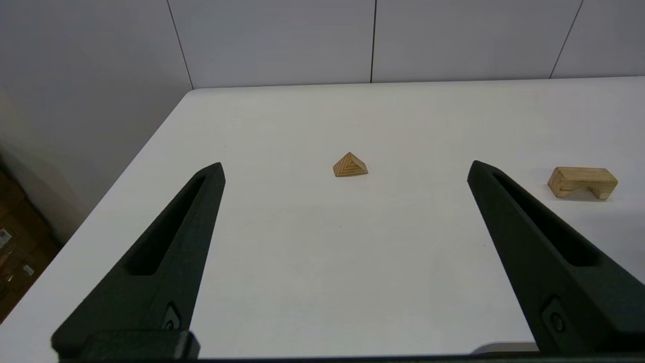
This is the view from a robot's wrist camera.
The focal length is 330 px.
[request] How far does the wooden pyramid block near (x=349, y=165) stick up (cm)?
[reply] I'd say 1.9 centimetres.
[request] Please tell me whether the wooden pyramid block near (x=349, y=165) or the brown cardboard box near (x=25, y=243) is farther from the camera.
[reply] The brown cardboard box is more distant.
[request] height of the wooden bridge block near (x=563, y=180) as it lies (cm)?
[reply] It's 3.4 centimetres tall.
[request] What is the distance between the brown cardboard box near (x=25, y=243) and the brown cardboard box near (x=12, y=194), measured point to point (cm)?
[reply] I get 15.7 centimetres.
